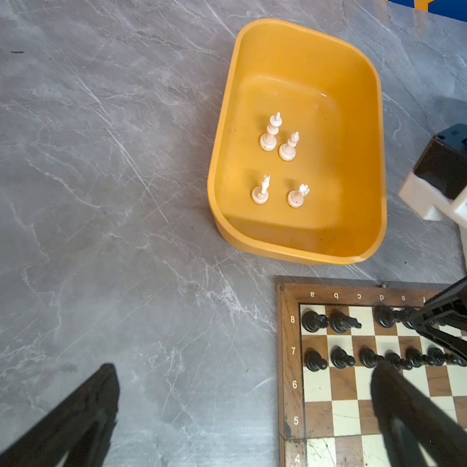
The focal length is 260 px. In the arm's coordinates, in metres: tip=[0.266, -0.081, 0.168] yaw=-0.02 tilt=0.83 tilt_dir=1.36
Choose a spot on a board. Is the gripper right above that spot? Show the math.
Board: pixel (329, 433)
Going straight down, the gripper lands at: (208, 349)
Error right in the image ≈ 0.105 m
Error up in the image ≈ -0.063 m
Image right, in the arm's axes = (cos(yaw), sin(yaw)) = (cos(-0.02), sin(-0.02)) = (1.000, -0.020)
Image up, in the arm's axes = (-sin(yaw), cos(yaw)) = (0.020, 1.000)
Move = error right * image right + error up * image up = 0.105 * (1.000, -0.020) + (-0.063) * (0.020, 1.000) = (0.104, -0.065) m
Goal = tip + move = (0.266, -0.081) + (0.104, -0.065) = (0.370, -0.146) m
Length of the move = sqrt(0.104^2 + (-0.065)^2) = 0.123 m
Lined up (within 0.02 m)? 0.123 >= 0.02, so no
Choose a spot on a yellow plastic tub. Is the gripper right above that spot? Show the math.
Yellow plastic tub: pixel (298, 73)
Going straight down, the gripper lands at: (208, 349)
Error right in the image ≈ 0.097 m
Error up in the image ≈ 0.300 m
Image right, in the arm's axes = (cos(yaw), sin(yaw)) = (cos(-0.02), sin(-0.02)) = (1.000, -0.020)
Image up, in the arm's axes = (-sin(yaw), cos(yaw)) = (0.020, 1.000)
Move = error right * image right + error up * image up = 0.097 * (1.000, -0.020) + 0.300 * (0.020, 1.000) = (0.103, 0.298) m
Goal = tip + move = (0.266, -0.081) + (0.103, 0.298) = (0.369, 0.217) m
Length of the move = sqrt(0.103^2 + 0.298^2) = 0.315 m
Lined up (within 0.02 m)? 0.315 >= 0.02, so no
